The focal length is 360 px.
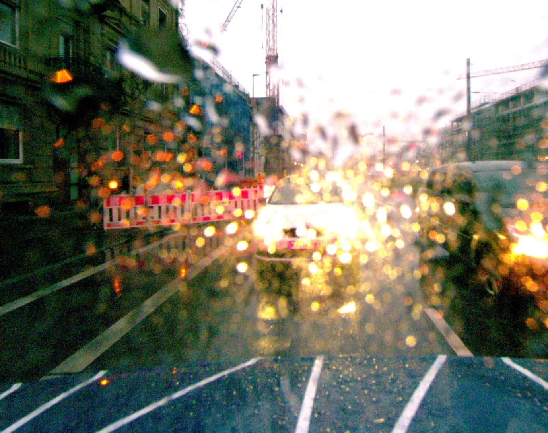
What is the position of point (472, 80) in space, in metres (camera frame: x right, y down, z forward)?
(14.83, -9.96, 24.13)

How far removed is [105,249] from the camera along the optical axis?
9.95m

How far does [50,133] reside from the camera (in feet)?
43.6

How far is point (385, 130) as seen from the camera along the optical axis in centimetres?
6301

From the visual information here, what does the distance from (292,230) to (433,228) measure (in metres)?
2.22

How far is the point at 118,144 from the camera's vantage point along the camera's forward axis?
17.7 metres

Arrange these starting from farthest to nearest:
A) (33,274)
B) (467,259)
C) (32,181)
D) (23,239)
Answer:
(32,181) → (23,239) → (33,274) → (467,259)

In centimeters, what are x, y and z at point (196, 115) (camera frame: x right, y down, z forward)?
(-552, -762, 2729)

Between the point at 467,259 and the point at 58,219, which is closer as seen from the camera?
the point at 467,259

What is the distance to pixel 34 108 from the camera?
41.2 ft

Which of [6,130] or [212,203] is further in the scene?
[6,130]

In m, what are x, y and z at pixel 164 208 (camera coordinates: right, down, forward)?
(-2.93, -0.26, 10.67)

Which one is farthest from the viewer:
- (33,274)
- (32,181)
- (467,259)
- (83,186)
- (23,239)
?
(83,186)

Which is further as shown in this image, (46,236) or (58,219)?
(58,219)

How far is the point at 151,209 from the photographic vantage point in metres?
10.6

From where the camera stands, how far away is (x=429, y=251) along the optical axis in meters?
6.69

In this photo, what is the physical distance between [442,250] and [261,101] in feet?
197

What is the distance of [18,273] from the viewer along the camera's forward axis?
7.11 metres

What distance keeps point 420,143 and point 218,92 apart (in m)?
24.3

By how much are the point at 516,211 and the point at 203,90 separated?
22.0 metres

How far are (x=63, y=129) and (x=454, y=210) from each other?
49.8 ft

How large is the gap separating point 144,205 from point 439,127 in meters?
27.2

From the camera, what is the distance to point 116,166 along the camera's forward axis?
1777 centimetres
